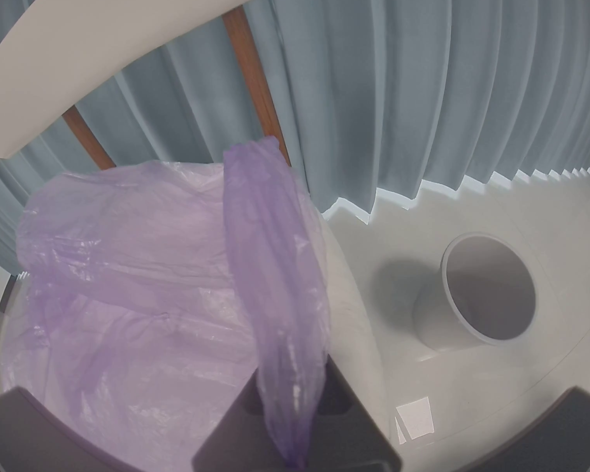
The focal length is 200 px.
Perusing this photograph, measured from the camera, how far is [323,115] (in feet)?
1.529

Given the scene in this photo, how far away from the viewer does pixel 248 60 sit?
19.7 cm

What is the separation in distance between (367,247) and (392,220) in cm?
15.7

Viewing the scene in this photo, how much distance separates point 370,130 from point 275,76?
0.875ft

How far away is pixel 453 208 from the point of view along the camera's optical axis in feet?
2.179

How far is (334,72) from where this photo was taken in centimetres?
42.0

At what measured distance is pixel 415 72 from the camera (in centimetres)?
38.4

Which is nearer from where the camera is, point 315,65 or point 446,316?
point 446,316

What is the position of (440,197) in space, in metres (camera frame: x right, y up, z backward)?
(0.593, 0.156, -0.709)

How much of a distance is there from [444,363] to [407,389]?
0.118m

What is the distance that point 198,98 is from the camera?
14.99 inches

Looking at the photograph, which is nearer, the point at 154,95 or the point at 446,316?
the point at 446,316

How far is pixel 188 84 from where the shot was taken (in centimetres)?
34.9

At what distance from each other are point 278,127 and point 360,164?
1.205 ft

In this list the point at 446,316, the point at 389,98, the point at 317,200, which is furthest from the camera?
the point at 317,200

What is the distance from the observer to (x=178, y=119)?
43.4 cm

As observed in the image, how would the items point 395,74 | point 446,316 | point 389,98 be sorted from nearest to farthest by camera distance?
point 446,316 < point 395,74 < point 389,98

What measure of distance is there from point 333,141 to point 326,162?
6.8 cm

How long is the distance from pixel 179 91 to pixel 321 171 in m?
0.444

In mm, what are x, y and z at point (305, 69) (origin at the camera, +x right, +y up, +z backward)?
(24, 357, -356)

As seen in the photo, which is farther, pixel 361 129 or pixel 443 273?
pixel 361 129

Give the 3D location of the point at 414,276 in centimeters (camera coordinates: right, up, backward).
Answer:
(36.1, -12.4, -55.2)

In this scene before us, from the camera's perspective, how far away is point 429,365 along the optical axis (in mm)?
402
